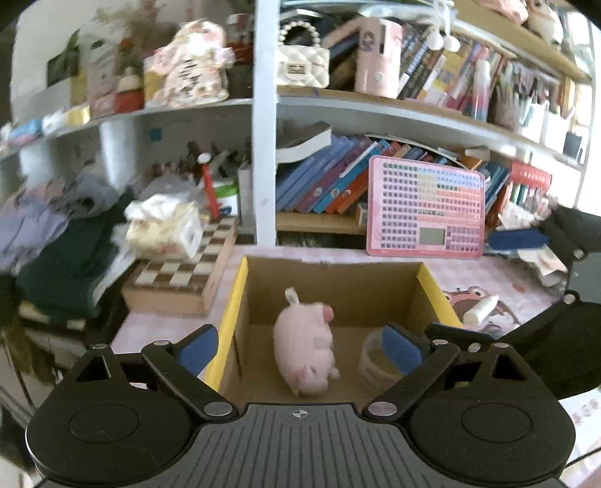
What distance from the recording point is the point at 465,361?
0.077 metres

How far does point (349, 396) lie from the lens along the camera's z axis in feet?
0.993

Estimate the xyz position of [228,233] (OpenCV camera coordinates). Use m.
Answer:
(-0.146, -0.053, 0.549)

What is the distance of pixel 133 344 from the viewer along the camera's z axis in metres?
0.345

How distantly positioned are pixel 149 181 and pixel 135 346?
0.535 meters

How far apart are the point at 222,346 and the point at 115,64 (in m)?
0.839

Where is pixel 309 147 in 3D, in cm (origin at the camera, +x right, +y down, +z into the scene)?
(1.6, -22.9, 54.5)

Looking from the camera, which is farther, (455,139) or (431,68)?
(455,139)

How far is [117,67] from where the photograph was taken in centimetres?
52.4

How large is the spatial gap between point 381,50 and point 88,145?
37.31 inches

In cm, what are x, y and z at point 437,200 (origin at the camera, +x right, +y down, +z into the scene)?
(30.9, -13.6, 57.9)

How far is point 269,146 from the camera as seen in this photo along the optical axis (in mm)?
499

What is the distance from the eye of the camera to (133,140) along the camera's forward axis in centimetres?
65.0

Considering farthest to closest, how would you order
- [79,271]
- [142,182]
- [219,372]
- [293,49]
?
[142,182] > [293,49] > [79,271] > [219,372]

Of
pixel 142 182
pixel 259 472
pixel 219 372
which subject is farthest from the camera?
pixel 142 182

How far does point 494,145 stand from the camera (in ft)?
2.333

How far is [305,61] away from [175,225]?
37.7 centimetres

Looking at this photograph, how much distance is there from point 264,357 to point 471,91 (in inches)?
28.04

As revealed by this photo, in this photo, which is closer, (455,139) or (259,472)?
(259,472)

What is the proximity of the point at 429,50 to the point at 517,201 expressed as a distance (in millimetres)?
546

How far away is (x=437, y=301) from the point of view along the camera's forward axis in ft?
0.978

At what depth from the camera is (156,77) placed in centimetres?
44.1

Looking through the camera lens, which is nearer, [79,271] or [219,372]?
[219,372]
